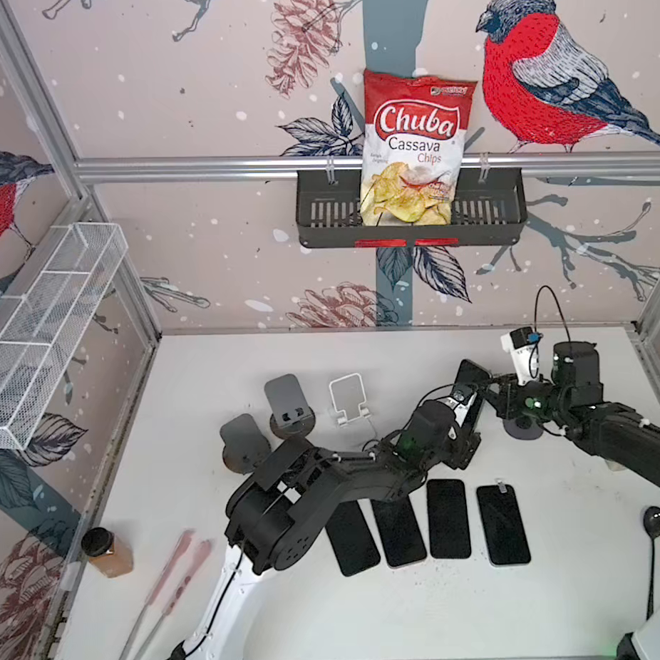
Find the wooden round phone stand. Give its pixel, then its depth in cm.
(291, 415), 101.1 cm
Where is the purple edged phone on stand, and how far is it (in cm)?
(402, 542), 90.2 cm
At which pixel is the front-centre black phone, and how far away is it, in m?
(499, 511), 0.943 m
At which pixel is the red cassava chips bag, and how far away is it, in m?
(408, 177), 0.879 m
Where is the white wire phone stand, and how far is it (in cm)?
(348, 394), 99.7 cm
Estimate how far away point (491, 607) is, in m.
0.84
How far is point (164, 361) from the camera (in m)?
1.22
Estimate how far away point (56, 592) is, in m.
0.90
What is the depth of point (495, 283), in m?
1.20
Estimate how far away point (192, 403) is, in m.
1.11
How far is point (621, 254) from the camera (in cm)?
112.5
